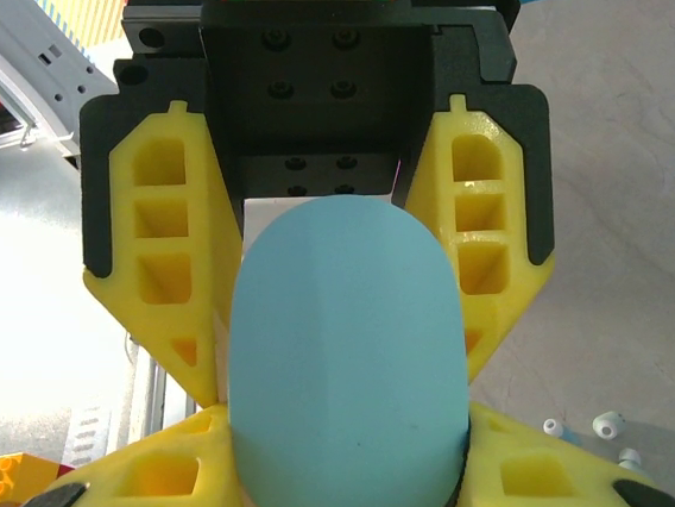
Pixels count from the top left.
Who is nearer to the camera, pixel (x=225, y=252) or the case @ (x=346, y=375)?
the case @ (x=346, y=375)
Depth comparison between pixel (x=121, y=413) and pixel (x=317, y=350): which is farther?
pixel (x=121, y=413)
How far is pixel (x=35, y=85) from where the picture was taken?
approximately 13.6 inches
